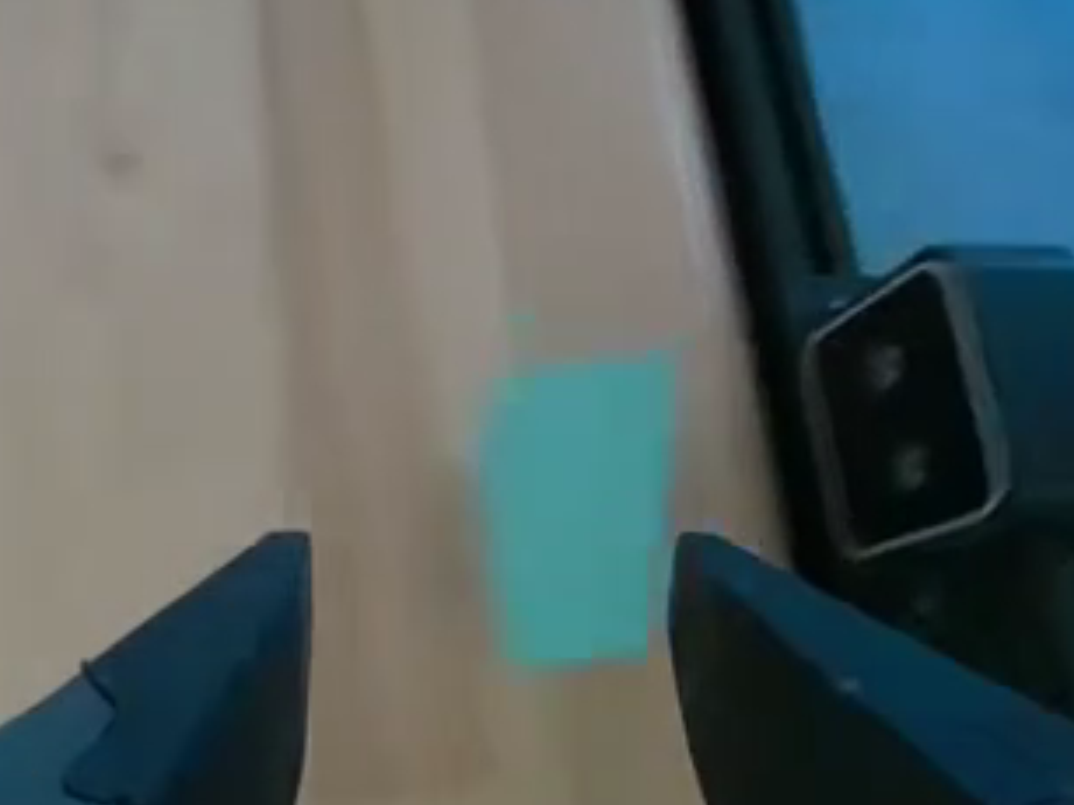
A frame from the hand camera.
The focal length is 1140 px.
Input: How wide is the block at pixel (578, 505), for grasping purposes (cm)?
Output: 4.0 centimetres
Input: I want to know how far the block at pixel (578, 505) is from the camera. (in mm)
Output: 242 millimetres
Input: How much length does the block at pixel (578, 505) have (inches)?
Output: 2.6 inches
